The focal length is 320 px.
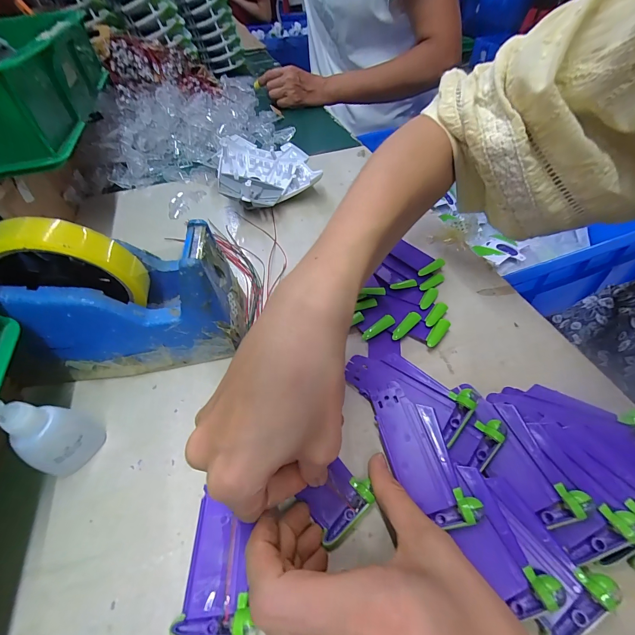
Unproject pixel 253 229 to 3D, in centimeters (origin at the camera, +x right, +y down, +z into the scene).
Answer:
(-7.8, -10.6, 38.1)

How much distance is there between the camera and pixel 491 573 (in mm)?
164

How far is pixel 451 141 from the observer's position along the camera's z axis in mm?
233

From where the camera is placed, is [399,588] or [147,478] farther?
[147,478]

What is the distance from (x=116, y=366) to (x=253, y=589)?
19.5 centimetres

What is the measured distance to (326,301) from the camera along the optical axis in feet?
0.480

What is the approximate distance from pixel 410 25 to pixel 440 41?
0.333 feet

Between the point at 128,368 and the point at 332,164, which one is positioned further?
the point at 332,164

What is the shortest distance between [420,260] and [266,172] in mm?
237

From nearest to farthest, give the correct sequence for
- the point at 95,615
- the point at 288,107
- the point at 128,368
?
the point at 95,615 < the point at 128,368 < the point at 288,107

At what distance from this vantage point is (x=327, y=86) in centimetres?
59.5

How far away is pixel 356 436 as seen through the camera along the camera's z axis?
22.2cm

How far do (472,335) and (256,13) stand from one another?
6.337 ft

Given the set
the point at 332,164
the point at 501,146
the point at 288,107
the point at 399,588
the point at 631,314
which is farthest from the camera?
the point at 288,107

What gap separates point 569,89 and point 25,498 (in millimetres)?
418

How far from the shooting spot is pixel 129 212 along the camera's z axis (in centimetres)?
41.0

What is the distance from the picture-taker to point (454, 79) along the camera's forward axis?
0.769 ft

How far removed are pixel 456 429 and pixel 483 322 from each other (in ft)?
0.381

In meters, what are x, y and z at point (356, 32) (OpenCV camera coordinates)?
(0.075, -0.543, 0.603)

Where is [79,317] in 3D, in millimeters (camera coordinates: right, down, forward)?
(-159, 0, 211)

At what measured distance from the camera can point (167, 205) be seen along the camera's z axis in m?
0.413

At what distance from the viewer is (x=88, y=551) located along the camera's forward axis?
0.185 metres
